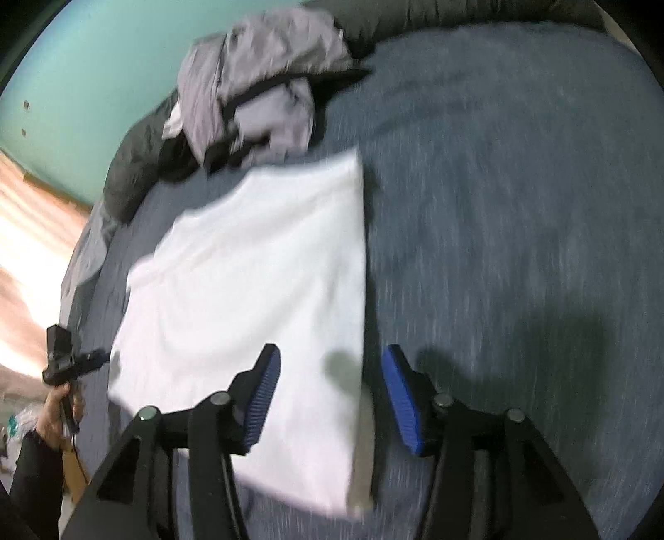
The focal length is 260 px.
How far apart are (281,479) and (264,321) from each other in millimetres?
128

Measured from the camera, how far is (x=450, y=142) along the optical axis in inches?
7.33

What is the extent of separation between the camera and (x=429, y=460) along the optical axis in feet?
0.37

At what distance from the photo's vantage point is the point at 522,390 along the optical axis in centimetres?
10.3

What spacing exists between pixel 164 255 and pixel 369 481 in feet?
1.44

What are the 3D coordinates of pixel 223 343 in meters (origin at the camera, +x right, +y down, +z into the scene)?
(-0.101, 0.056, 0.220)

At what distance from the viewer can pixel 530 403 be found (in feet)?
0.32

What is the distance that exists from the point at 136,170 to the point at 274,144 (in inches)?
26.26

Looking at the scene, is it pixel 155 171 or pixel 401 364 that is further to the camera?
pixel 155 171

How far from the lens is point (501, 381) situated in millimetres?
111

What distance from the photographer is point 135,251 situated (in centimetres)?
53.5

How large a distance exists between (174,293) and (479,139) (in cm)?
40.3

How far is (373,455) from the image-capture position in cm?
13.0

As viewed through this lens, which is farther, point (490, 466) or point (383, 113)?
point (383, 113)

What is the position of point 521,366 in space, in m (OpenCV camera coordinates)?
(0.106, 0.046, 0.108)

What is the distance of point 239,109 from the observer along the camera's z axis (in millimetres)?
323

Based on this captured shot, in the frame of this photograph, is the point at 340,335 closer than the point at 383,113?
Yes

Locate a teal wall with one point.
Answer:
(83, 62)
